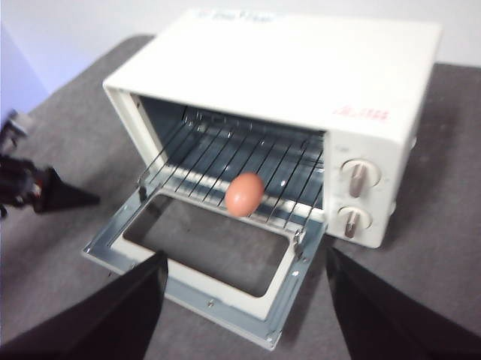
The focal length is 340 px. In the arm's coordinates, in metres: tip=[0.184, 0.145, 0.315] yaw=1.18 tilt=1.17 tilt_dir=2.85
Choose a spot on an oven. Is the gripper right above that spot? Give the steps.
Oven: pixel (301, 67)
Where the gripper would land: below the picture
Gap right in the picture ≈ 0.042 m
Gap up in the picture ≈ 0.292 m
Picture right, in the arm's axes = (cos(yaw), sin(yaw)) = (cos(1.18), sin(1.18)) = (0.381, 0.925)
Picture up, in the arm's axes = (-sin(yaw), cos(yaw)) = (-0.925, 0.381)
Move = gap right × picture right + gap up × picture up = 0.042 × (0.381, 0.925) + 0.292 × (-0.925, 0.381) = (-0.254, 0.150) m
New position = tip + move = (0.184, 0.145) + (-0.254, 0.150) = (-0.070, 0.295) m
Length of the move = √((-0.254)² + 0.150²) = 0.295 m
Lined up (within 0.02 m)? 0.295 ≥ 0.02, so no
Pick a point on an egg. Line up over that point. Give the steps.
Egg: pixel (244, 193)
Where the gripper would land: below the picture
Gap right in the picture ≈ -0.044 m
Gap up in the picture ≈ 0.208 m
Picture right, in the arm's axes = (cos(yaw), sin(yaw)) = (cos(1.18), sin(1.18)) = (0.381, 0.925)
Picture up, in the arm's axes = (-sin(yaw), cos(yaw)) = (-0.925, 0.381)
Move = gap right × picture right + gap up × picture up = -0.044 × (0.381, 0.925) + 0.208 × (-0.925, 0.381) = (-0.209, 0.039) m
New position = tip + move = (0.184, 0.145) + (-0.209, 0.039) = (-0.025, 0.184) m
Length of the move = √((-0.209)² + 0.039²) = 0.213 m
Lined up to begin with (within 0.02 m)? 0.213 ≥ 0.02, so no
